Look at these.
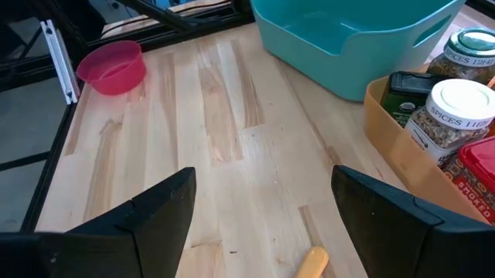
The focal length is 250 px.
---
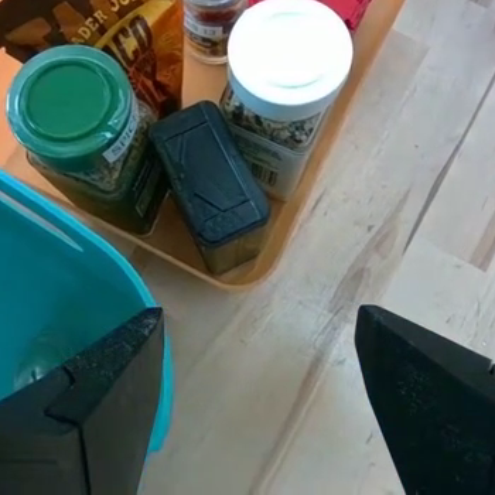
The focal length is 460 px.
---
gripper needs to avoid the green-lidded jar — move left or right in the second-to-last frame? left
